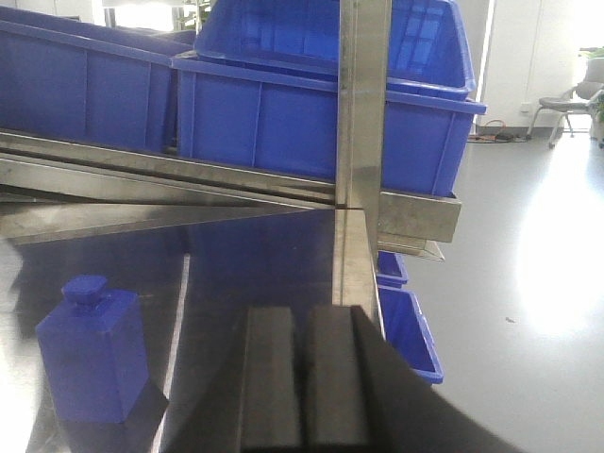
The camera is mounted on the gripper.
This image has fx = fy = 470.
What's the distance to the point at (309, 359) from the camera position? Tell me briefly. 9.6 cm from the camera.
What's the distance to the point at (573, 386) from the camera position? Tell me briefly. 138.8 cm from the camera.
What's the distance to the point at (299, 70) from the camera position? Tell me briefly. 69.4 cm from the camera.
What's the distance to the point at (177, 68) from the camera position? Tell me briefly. 69.6 cm from the camera.
